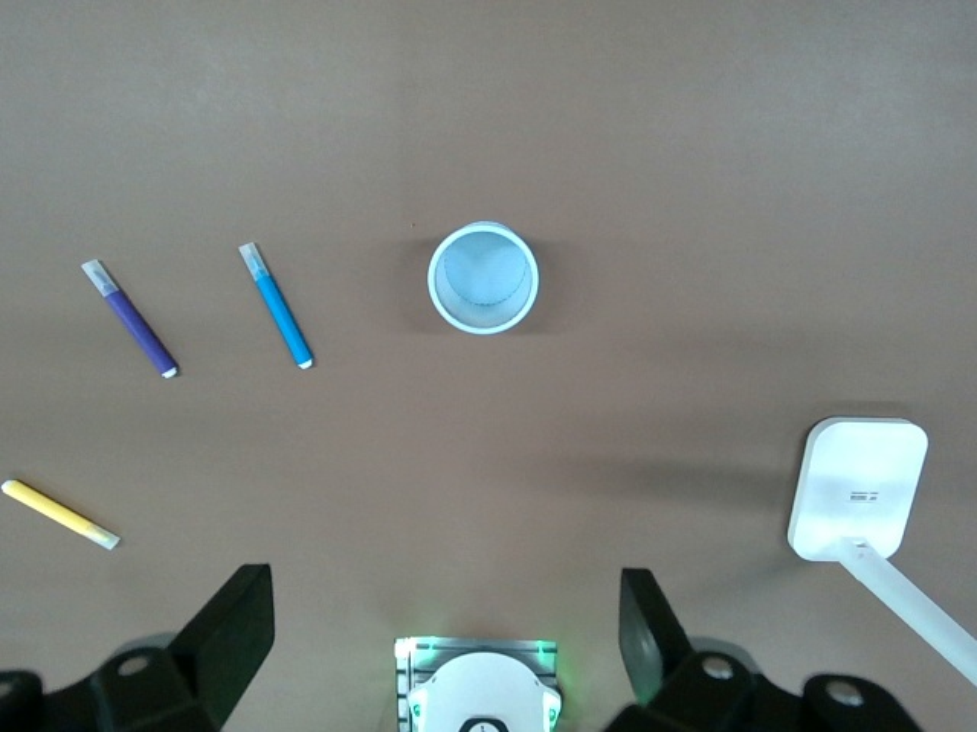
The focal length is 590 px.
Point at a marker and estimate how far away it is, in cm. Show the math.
Position in the image: (119, 304)
Edges: (89, 261), (174, 375)
Size in pixels = √((174 − 89)² + (375 − 261)²) = 142 px
True size ≈ 13.4 cm
Depth = focal length × true size / size in pixels = 590 × 13.4 / 142 = 55.7 cm
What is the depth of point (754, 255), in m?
0.566
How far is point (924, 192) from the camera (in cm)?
54.6
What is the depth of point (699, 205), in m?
0.553
